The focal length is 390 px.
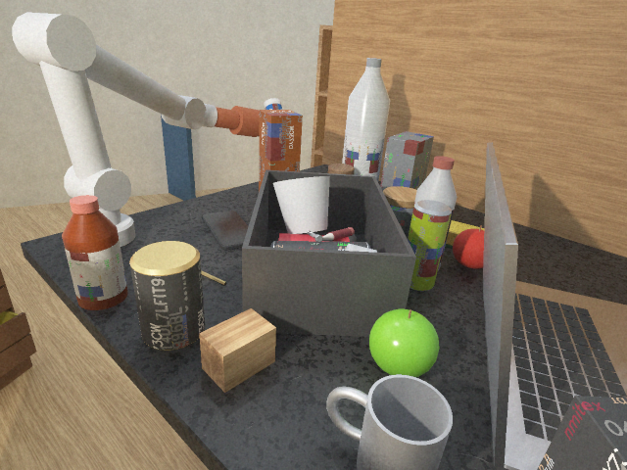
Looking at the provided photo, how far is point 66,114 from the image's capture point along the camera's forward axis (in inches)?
21.86

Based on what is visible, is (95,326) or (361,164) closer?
(95,326)

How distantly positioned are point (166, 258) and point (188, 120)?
1.692 feet

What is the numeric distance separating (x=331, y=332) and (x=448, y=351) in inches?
5.78

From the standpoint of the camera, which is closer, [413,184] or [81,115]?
[81,115]

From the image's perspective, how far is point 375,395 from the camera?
33.8 centimetres

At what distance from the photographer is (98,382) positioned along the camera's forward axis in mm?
1480

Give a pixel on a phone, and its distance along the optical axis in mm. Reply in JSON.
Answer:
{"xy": [226, 228], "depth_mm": 738}

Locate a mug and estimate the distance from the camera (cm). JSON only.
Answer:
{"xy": [404, 417], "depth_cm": 36.2}

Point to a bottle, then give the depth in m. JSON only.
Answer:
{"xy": [94, 256], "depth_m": 0.483}

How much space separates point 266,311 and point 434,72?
71.1 centimetres

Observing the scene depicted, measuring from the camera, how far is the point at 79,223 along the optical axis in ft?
1.55

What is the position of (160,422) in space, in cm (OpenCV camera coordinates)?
(-52.5, 64.3, 134.6)

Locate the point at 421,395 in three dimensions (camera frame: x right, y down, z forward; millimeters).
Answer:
(95, 140, 343)

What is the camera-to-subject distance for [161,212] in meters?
0.80

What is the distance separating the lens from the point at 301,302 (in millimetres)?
478

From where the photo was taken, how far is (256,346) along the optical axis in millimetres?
419

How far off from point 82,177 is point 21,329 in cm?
110.5

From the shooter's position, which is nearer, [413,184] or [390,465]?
[390,465]

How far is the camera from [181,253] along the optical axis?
1.458 ft
